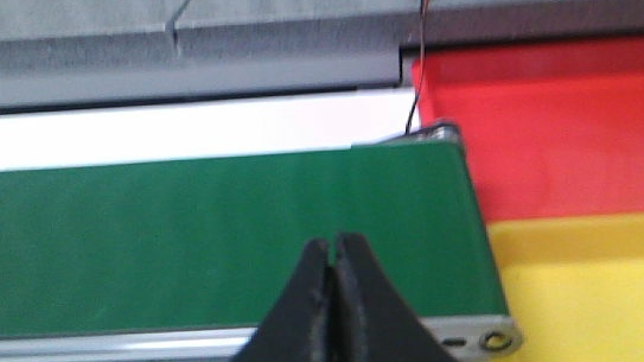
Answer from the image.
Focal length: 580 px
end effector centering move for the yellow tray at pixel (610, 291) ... 17.2 cm right / 15.8 cm down
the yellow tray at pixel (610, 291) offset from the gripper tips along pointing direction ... 21.2 cm
